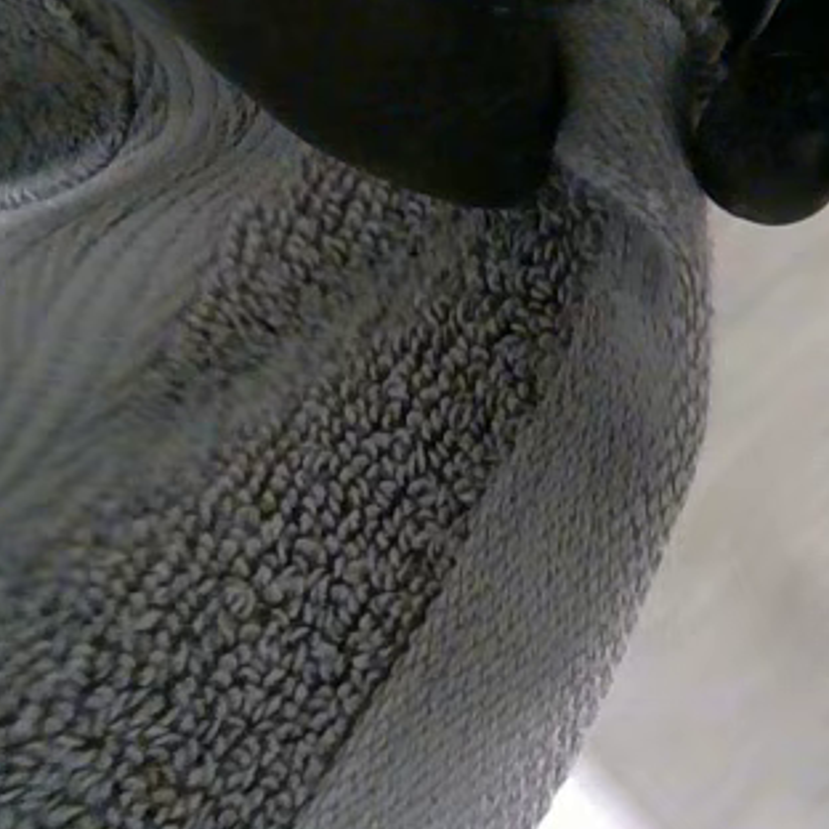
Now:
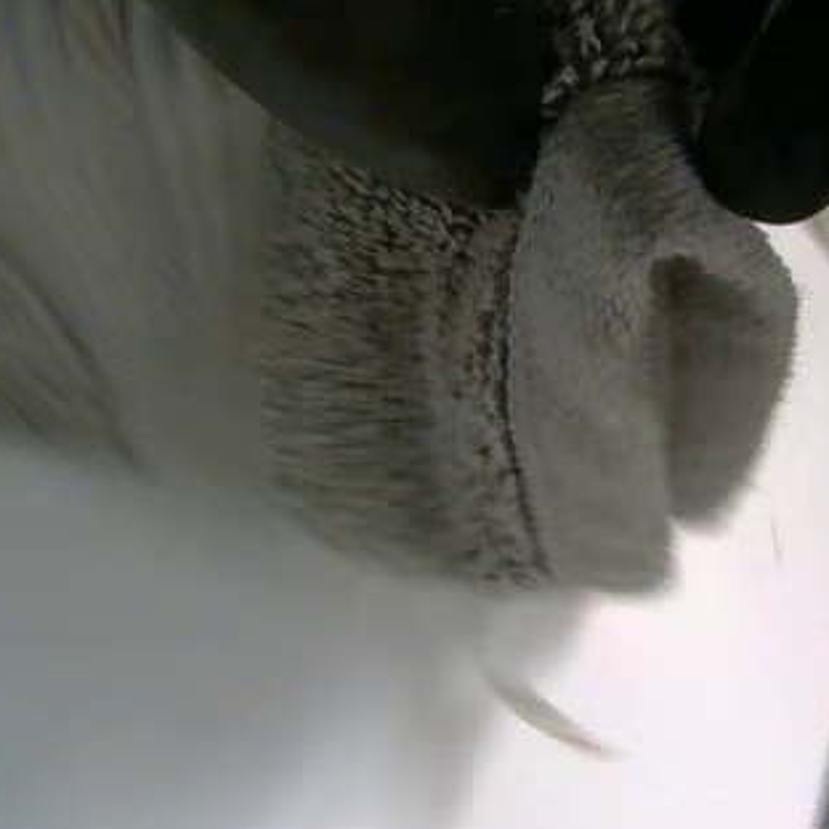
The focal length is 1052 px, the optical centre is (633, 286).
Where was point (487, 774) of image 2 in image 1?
out of view
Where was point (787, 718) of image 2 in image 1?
out of view
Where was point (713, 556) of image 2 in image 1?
out of view
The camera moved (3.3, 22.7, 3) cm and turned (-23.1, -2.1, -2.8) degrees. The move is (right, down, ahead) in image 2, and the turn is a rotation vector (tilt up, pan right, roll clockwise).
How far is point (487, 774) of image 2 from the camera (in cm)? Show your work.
Same point in image 1: out of view, so can't triangulate
Estimated depth: about 25.6 cm
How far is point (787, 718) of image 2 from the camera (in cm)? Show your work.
Same point in image 1: out of view, so can't triangulate
Estimated depth: about 35.7 cm
